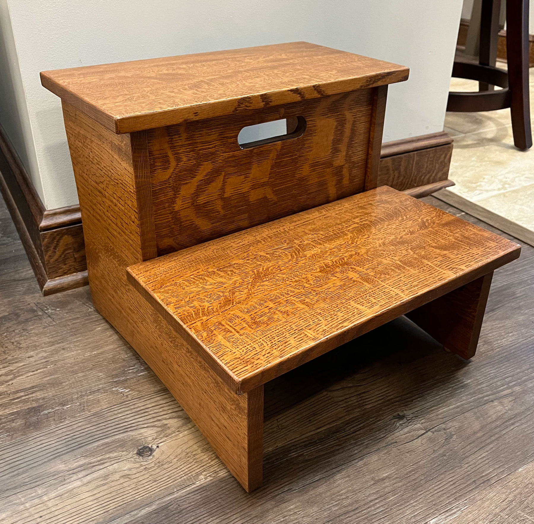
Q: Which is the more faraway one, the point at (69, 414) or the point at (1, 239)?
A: The point at (1, 239), by depth.
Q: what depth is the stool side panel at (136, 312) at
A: It's roughly 1064mm from the lens.
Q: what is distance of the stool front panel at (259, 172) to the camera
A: The depth is 1046mm.
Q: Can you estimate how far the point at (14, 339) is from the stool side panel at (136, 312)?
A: I get 193mm.
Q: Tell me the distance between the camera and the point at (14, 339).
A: I'd say 1140mm.
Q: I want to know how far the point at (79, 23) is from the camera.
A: 1131mm from the camera.
